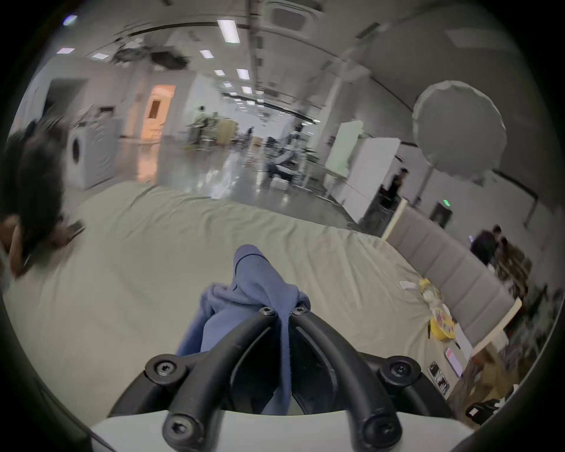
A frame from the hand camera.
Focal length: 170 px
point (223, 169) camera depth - 3.430 m.
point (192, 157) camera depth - 3.650 m.
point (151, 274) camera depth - 0.340 m.
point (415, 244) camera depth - 0.942 m.
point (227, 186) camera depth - 2.636 m.
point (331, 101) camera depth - 4.605 m.
